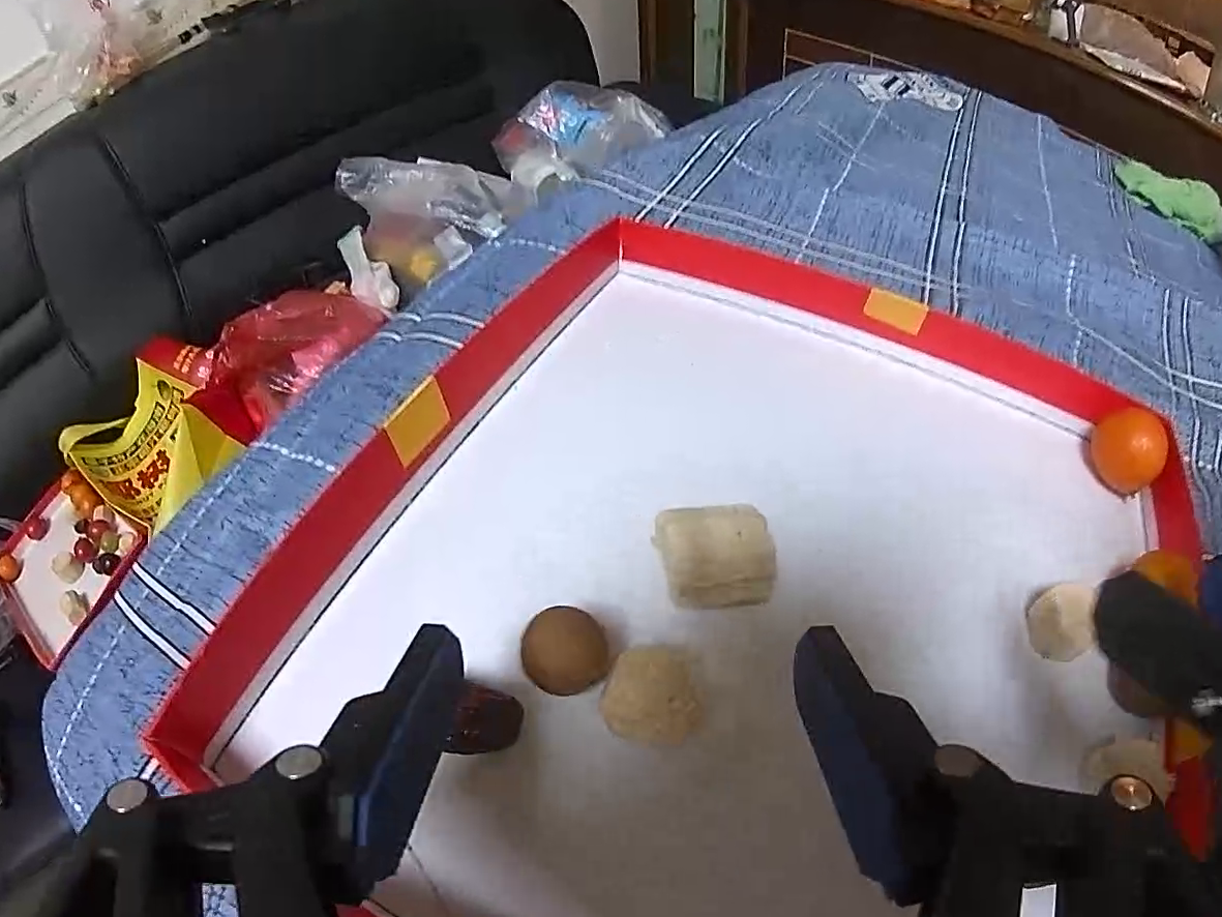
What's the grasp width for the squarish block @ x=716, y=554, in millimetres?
28 mm
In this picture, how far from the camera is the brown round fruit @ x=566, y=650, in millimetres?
139 mm
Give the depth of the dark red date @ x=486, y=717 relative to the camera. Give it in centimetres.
13.5 cm
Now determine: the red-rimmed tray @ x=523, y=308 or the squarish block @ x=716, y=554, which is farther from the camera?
The red-rimmed tray
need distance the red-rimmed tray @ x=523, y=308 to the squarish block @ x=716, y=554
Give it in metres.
0.117 m
